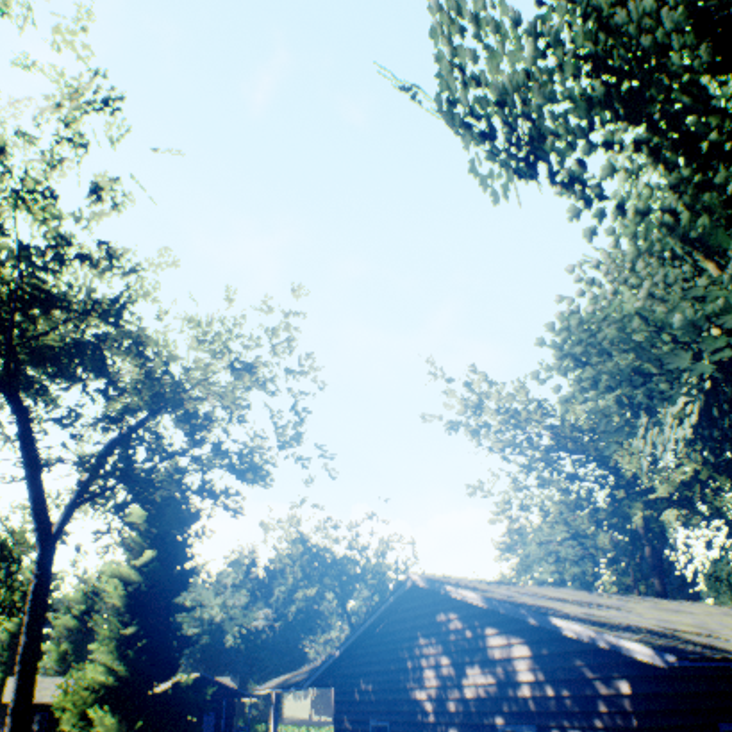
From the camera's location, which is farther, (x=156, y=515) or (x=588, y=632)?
(x=156, y=515)

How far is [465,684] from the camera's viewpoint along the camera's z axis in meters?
11.1

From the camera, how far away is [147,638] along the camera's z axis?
2693 centimetres

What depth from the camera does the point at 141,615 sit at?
88.4 feet

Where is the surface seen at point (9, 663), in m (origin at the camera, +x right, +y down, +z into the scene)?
(-47.73, 40.28, 74.10)

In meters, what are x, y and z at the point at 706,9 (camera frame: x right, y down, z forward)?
(5.71, -5.85, 10.16)

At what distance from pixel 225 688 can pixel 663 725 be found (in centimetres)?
5428

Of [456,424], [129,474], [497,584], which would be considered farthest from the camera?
[456,424]

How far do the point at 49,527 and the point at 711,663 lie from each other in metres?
17.0

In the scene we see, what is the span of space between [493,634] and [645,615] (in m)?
3.47

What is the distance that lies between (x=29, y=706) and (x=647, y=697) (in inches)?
590

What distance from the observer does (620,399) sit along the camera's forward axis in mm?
14503

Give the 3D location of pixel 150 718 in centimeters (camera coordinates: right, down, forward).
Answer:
(-983, 1622, 2466)

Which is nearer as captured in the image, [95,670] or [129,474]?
[129,474]

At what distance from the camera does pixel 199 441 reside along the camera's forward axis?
21.3 metres

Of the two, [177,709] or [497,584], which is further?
[177,709]

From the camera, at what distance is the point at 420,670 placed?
12491mm

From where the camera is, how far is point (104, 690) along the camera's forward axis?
24.5 m

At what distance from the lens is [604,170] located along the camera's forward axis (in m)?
11.7

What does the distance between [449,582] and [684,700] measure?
16.0 feet

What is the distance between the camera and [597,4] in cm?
856

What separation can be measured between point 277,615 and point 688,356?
7211cm

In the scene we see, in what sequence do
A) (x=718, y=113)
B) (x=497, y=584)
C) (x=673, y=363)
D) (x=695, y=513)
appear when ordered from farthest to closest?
1. (x=695, y=513)
2. (x=497, y=584)
3. (x=673, y=363)
4. (x=718, y=113)
